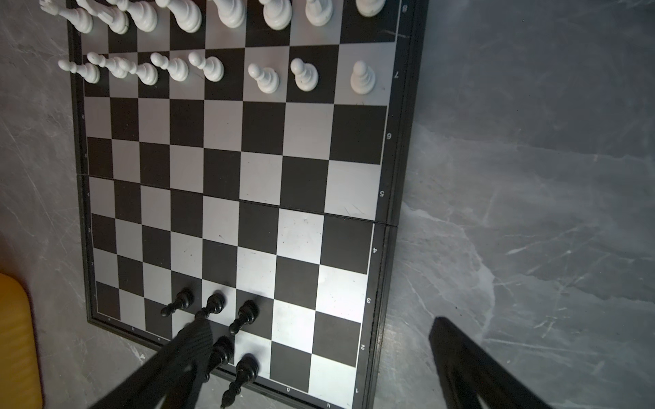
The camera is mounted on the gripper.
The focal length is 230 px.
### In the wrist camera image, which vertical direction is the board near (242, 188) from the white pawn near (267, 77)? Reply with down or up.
Down.

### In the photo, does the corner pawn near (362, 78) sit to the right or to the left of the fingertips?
Right.

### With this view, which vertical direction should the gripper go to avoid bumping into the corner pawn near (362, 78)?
Down.

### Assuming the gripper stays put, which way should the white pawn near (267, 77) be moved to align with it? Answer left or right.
Right.

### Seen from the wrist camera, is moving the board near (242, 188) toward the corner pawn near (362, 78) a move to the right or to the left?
Right.

